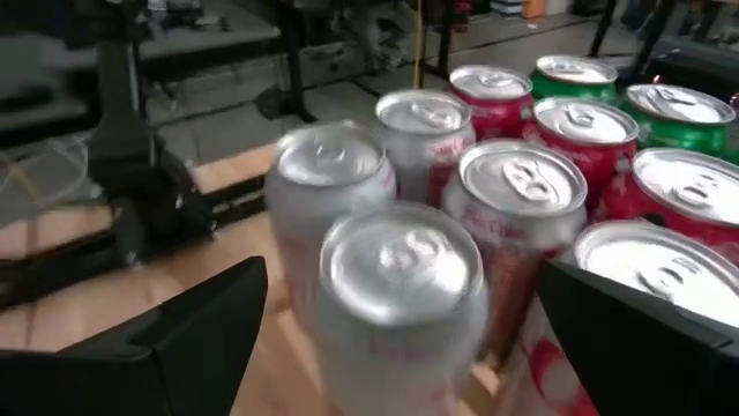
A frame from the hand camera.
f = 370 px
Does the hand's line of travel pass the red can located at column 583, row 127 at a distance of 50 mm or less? No.
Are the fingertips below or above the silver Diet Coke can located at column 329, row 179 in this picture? Below.
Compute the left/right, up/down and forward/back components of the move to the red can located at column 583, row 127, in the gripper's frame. 9.9 cm right, 2.6 cm up, 10.6 cm forward.
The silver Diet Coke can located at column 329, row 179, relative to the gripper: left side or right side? Left.
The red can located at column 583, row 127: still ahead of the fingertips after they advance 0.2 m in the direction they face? No.
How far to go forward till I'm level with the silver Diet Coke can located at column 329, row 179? ~5.8 cm.
